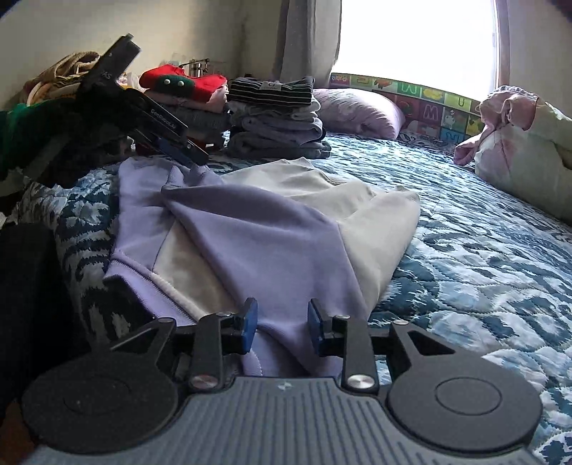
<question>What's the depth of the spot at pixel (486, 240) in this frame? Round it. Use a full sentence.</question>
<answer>The distance between the lens and the spot at pixel (486, 240) is 0.30m.</answer>
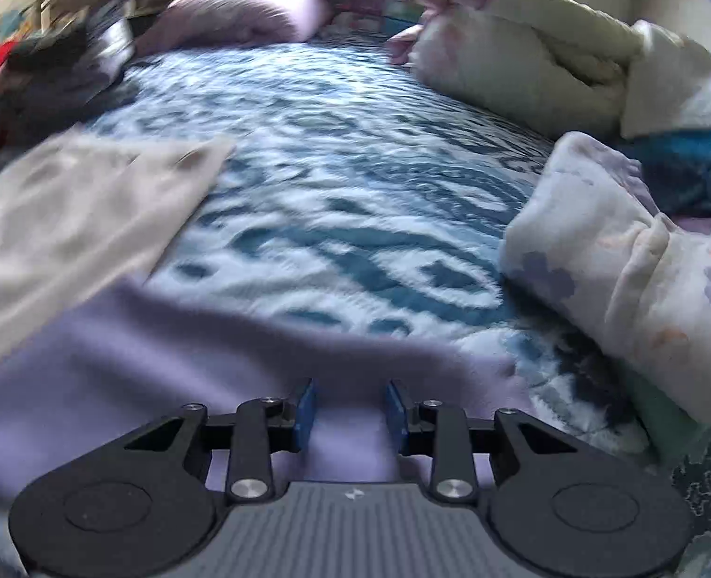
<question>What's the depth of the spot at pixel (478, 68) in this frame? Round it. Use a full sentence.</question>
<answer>The distance between the lens and the spot at pixel (478, 68) is 0.62m.</answer>
